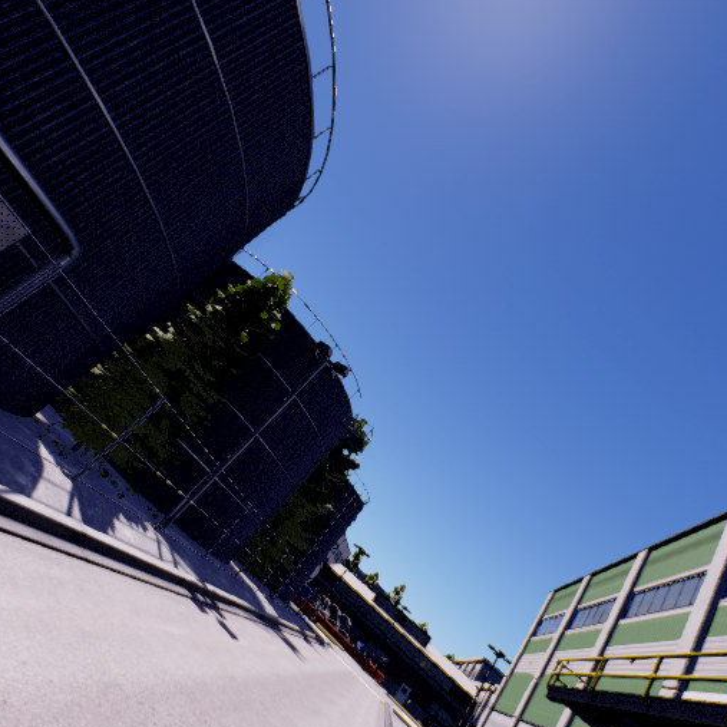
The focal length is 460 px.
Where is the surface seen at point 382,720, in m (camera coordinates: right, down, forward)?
(0.93, 21.07, 27.58)

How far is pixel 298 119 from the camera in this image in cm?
1397

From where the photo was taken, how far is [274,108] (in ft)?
42.3

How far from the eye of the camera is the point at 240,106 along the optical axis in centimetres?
1189

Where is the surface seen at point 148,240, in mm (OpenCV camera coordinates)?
(-5834, -3321, 11864)

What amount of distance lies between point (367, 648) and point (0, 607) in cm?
8187

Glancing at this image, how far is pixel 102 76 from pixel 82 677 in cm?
1057

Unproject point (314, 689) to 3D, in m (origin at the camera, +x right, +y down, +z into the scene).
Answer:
(-1.86, 11.78, 16.71)

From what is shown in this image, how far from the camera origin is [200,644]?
9.28 meters

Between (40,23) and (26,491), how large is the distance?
901cm

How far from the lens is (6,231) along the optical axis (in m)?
8.62

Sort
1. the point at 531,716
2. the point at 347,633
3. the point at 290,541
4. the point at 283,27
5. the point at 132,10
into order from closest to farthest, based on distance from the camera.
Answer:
1. the point at 132,10
2. the point at 283,27
3. the point at 531,716
4. the point at 290,541
5. the point at 347,633

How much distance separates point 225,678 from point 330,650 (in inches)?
1603

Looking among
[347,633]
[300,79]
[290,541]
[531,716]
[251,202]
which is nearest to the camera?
[300,79]

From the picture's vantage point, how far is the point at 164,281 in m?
13.8

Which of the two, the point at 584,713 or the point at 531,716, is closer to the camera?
the point at 584,713

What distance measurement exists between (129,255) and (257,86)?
5679 mm

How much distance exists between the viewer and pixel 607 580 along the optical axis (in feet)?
95.3

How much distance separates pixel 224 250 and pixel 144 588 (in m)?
10.9

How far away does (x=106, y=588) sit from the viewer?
7.45 metres

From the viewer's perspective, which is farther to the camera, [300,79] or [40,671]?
[300,79]

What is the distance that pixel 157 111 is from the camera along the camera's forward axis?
33.5 ft

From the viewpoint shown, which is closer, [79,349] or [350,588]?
[79,349]
